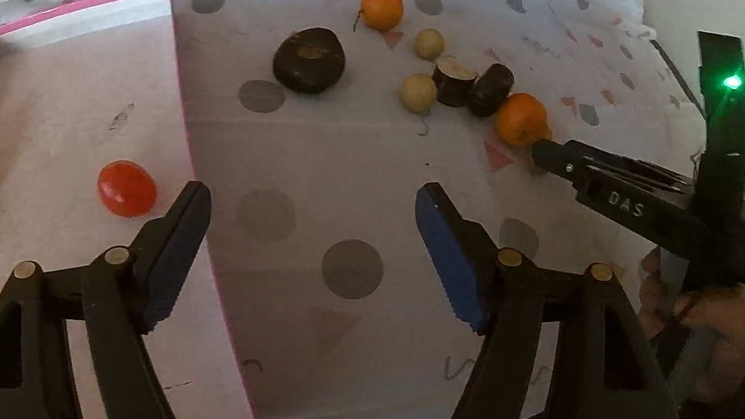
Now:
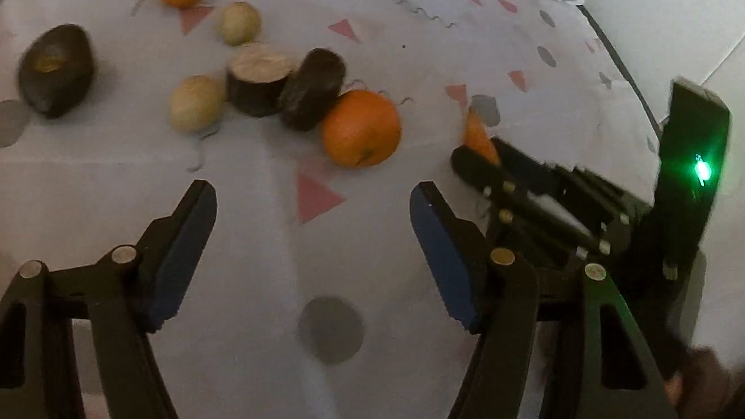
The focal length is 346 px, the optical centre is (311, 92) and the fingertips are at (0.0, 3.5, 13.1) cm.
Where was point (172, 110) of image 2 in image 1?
[407, 94]
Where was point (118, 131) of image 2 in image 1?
[364, 107]
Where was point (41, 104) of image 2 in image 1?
[306, 82]
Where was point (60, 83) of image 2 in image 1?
[324, 68]
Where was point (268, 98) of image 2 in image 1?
[463, 92]
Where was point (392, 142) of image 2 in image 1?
[541, 127]
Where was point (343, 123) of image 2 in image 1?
[512, 112]
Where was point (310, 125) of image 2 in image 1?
[488, 114]
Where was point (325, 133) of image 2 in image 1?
[498, 119]
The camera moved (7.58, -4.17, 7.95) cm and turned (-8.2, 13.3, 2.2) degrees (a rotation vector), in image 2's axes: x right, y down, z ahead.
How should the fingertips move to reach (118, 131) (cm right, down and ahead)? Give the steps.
Same point in image 1: (364, 107)
Lens distortion: too large to triangulate
Depth ≈ 14.9 cm
Right of the camera ≈ -9.4 cm
Down from the camera ≈ 1.9 cm
From the fingertips = (right, down, depth) - fingertips = (-9.4, 1.9, 14.9) - (0.0, 3.5, 13.1) = (-9.4, -1.6, 1.8) cm
If I closed now, would that point be between the fingertips? no
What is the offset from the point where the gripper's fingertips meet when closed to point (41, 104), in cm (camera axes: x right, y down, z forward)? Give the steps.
Same point in image 1: (306, 82)
Lens distortion: too large to triangulate
Depth ≈ 12.6 cm
Right of the camera ≈ -12.7 cm
Down from the camera ≈ 0.6 cm
From the fingertips = (right, down, depth) - fingertips = (-12.7, 0.6, 12.6) - (0.0, 3.5, 13.1) = (-12.7, -2.9, -0.5) cm
If I closed now, would that point be between the fingertips? no
